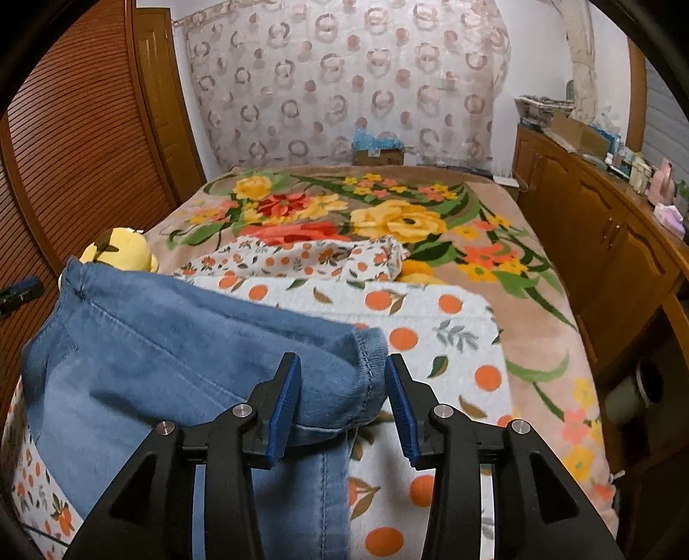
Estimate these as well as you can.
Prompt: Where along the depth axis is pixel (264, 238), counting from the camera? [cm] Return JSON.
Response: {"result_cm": 78.4}

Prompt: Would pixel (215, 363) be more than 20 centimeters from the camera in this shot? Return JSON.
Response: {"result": false}

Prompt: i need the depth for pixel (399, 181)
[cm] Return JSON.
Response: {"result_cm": 106.0}

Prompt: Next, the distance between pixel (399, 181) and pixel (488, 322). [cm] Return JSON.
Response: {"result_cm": 103.4}

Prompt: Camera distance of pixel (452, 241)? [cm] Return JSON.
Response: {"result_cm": 71.4}

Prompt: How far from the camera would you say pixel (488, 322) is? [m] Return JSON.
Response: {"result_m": 0.171}

